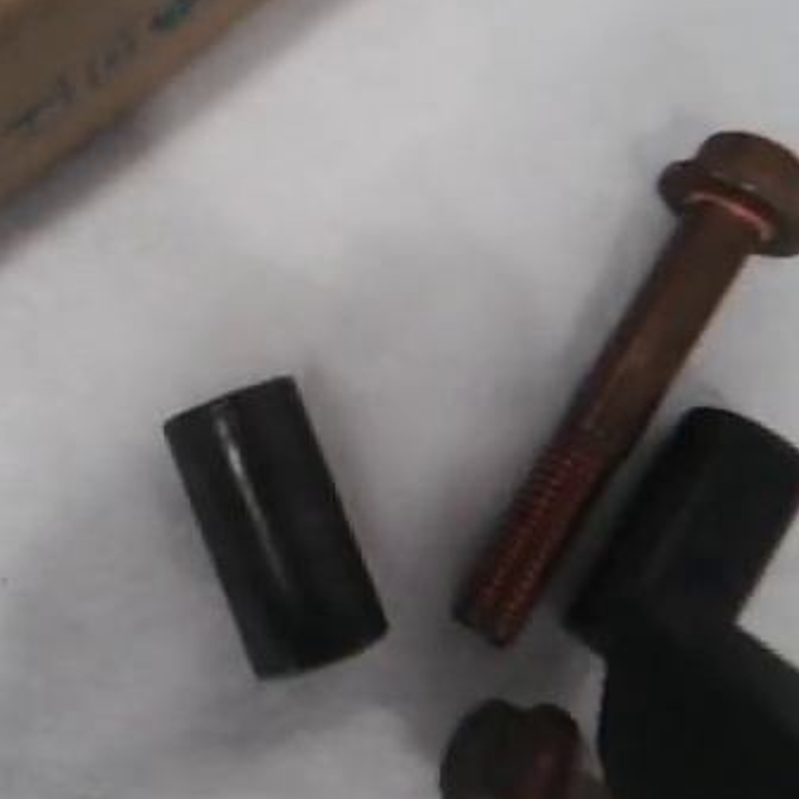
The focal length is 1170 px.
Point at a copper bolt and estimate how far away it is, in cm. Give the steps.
Pixel: (636, 379)
Endpoints: (466, 573), (780, 146)
Size in pixels = √((780 − 466)² + (573 − 146)²) = 530 px
True size ≈ 6.3 cm
Depth = focal length × true size / size in pixels = 1170 × 6.3 / 530 = 13.9 cm
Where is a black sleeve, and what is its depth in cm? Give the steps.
Pixel: (272, 526)
Endpoints: (225, 396), (327, 665)
Size in pixels = √((327 − 225)² + (665 − 396)²) = 288 px
True size ≈ 3.1 cm
Depth = focal length × true size / size in pixels = 1170 × 3.1 / 288 = 12.6 cm
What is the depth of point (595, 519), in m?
0.146
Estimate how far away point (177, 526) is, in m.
0.141
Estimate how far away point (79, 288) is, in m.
0.143
